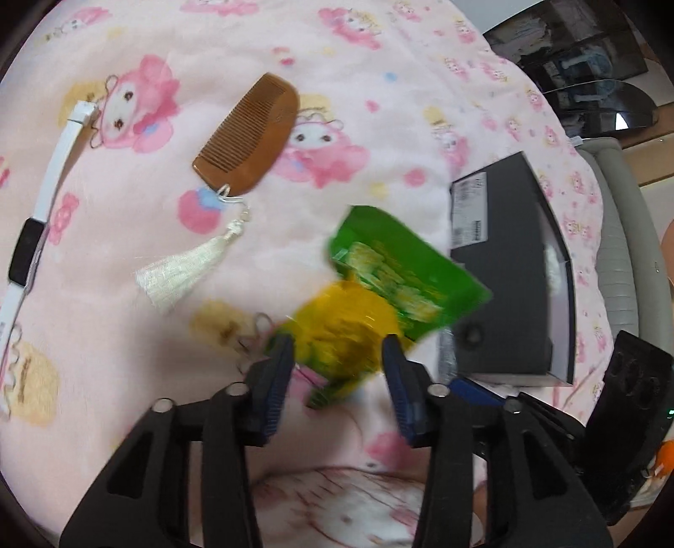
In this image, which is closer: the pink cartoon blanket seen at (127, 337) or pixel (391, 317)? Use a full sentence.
Measured from the camera, the closer of the pink cartoon blanket seen at (127, 337) and pixel (391, 317) is the pink cartoon blanket seen at (127, 337).

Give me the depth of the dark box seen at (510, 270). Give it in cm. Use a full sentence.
Measured from the camera, the dark box seen at (510, 270) is 18.5 centimeters away.

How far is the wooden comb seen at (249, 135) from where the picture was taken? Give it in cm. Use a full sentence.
The range from the camera to the wooden comb seen at (249, 135) is 15.2 centimeters.

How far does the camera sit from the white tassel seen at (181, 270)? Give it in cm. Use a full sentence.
The camera sees the white tassel seen at (181, 270) at a depth of 12.2 centimeters.

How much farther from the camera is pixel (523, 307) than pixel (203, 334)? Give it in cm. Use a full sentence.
How much farther pixel (523, 307) is than pixel (203, 334) from the camera: 4.1 centimeters.

